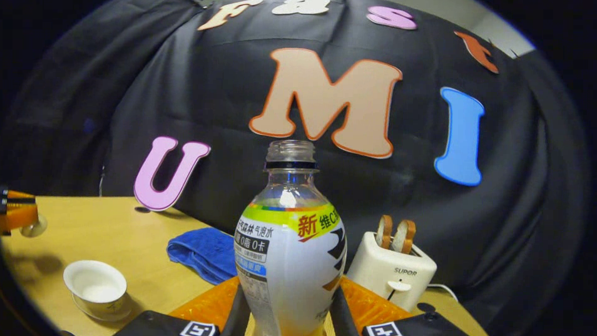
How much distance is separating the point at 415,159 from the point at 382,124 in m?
0.132

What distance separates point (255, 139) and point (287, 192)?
492 mm

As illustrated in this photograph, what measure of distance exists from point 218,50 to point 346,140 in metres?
0.645

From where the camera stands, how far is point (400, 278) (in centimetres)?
21.5

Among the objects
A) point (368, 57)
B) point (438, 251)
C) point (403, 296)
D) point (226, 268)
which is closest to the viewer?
point (403, 296)

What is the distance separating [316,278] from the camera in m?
0.074

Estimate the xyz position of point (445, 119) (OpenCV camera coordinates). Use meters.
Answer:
(0.404, -0.167, 0.433)

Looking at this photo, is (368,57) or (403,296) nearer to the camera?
(403,296)

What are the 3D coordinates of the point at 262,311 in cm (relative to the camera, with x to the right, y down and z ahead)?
(-1.8, 8.3, 7.6)

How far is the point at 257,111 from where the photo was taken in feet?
1.819

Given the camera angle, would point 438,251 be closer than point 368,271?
No

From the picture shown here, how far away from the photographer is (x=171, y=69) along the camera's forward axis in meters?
0.684

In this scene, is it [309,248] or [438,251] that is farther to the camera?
[438,251]

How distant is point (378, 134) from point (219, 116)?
48.3 cm

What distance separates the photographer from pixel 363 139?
0.476 m

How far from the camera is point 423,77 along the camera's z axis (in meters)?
0.448

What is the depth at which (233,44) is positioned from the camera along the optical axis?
1.978 ft

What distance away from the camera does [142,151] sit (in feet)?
2.166

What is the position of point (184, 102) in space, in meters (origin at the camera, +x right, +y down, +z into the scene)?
(-0.441, -0.306, 0.659)

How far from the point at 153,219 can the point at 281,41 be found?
30.33 inches

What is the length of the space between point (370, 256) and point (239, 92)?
1.990 feet

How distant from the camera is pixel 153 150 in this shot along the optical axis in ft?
2.170

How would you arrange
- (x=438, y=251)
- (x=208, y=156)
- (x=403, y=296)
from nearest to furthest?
1. (x=403, y=296)
2. (x=438, y=251)
3. (x=208, y=156)
